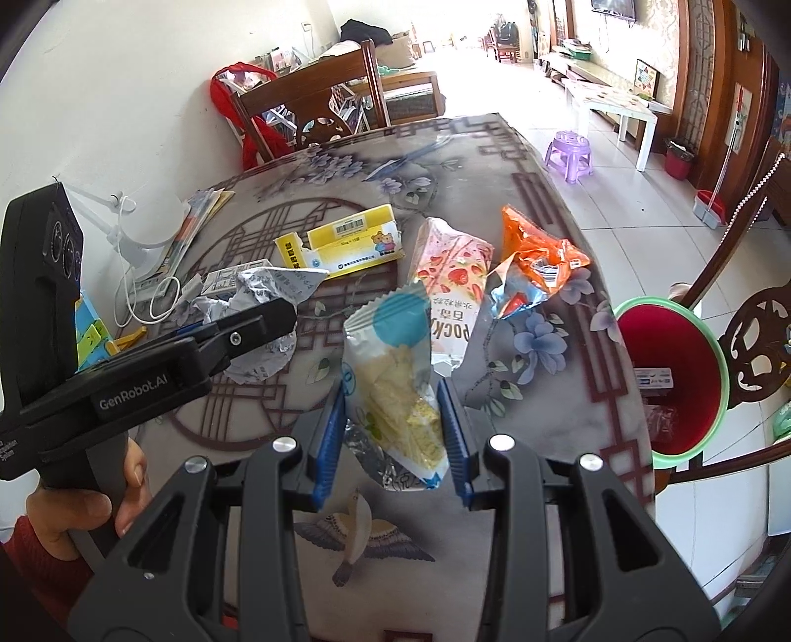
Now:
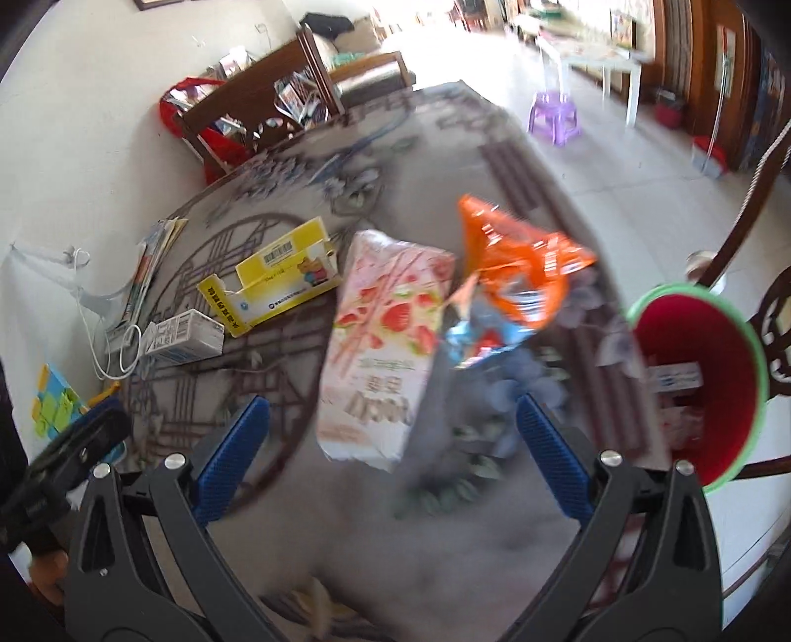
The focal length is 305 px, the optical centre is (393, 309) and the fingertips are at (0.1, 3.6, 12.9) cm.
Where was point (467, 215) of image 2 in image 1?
[507, 218]
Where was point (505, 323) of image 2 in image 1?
[530, 288]
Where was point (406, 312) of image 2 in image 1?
[464, 274]
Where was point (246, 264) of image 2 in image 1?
[317, 232]
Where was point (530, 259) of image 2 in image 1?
[549, 248]
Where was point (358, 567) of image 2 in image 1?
[404, 477]
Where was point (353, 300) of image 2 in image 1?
[426, 262]
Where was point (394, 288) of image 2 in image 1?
[455, 258]
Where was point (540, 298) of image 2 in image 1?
[556, 271]
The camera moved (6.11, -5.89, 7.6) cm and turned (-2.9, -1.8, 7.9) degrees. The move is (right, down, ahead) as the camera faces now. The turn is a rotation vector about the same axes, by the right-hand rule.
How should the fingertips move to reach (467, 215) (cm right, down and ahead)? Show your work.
Match in image 1: (507, 218)
Lens distortion: too large to triangulate
Estimated depth ≈ 21.8 cm
Right of the camera ≈ 5.6 cm
Down from the camera ≈ -7.2 cm
Offset = (right, down, depth) − fingertips = (5.6, -7.2, 21.8) − (0.1, 3.6, 12.9) = (5.5, -10.8, 8.9) cm
Between the fingers? no
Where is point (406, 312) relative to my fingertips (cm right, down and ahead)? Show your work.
Match in image 1: (464, 274)
Lens distortion: small
Corrected for the turn = (464, 274) rotated by (2.9, 1.8, -7.9) degrees = (468, 248)
Shift in y = 248 − 312 = -64 px
Pixels from centre = 248 − 309 = -61 px
Depth = (focal length × move down − pixels from centre × move ahead) ÷ shift = (305 × (-5.89) − (-61) × 7.6) ÷ (-64) = (-1796.45 − (-463.6)) ÷ (-64) = -1332.85 ÷ (-64) = 20.8 cm
Right of the camera = (x − centre x) × depth ÷ focal length = (406 − 393) × 20.8 ÷ 305 = 0.9 cm
Down from the camera = (y − centre y) × depth ÷ focal length = (312 − 309) × 20.8 ÷ 305 = 0.2 cm
Offset = (right, down, depth) − fingertips = (0.9, 0.2, 20.8) − (0.1, 3.6, 12.9) = (0.8, -3.4, 7.9) cm
Between the fingers? no
